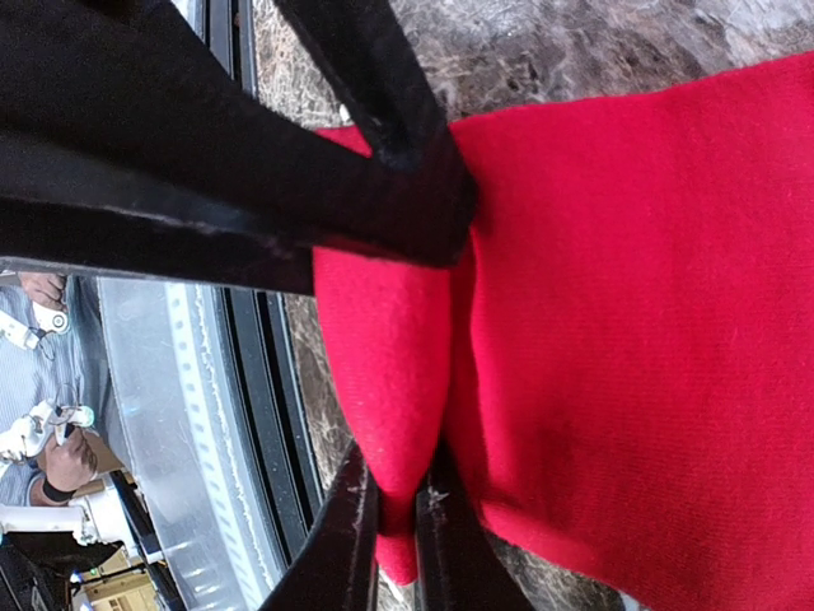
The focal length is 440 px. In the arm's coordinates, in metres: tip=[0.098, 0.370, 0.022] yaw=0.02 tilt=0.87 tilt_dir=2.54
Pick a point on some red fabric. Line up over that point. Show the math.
Red fabric: at (608, 363)
Spot straight below the gripper: (425, 449)
Error right in the image ~ 0.036 m
Error up in the image ~ 0.025 m
Image right, in the arm's axes = (cos(yaw), sin(yaw)) = (cos(0.02), sin(0.02)) = (1.000, 0.020)
Image up, in the arm's axes = (-sin(yaw), cos(yaw)) = (-0.020, 1.000)
Move = error right * image right + error up * image up = 0.036 * (1.000, 0.020) + 0.025 * (-0.020, 1.000) = (0.035, 0.026) m
New position = tip + move = (0.098, 0.370) + (0.035, 0.026) = (0.133, 0.396) m
Distance to move = sqrt(0.035**2 + 0.026**2) = 0.044 m
Lined up already (within 0.02 m)? 0.044 >= 0.02, so no
